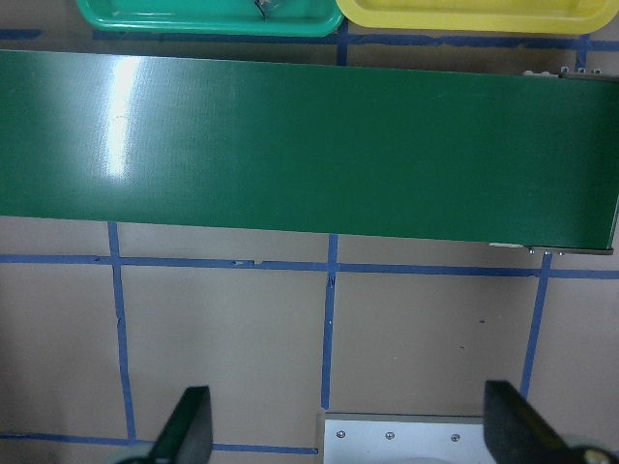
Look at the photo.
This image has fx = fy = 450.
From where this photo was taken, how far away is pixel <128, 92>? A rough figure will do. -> around 0.39 metres
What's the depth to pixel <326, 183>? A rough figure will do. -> around 0.41 metres
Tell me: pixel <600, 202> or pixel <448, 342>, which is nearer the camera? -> pixel <600, 202>
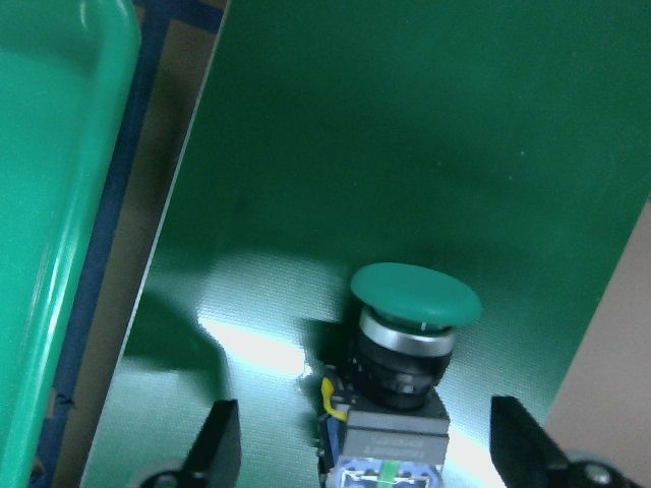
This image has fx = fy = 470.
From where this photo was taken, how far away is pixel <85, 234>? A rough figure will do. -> around 0.18 metres
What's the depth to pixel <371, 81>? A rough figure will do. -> around 0.14 metres
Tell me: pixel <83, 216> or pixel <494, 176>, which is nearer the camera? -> pixel <494, 176>
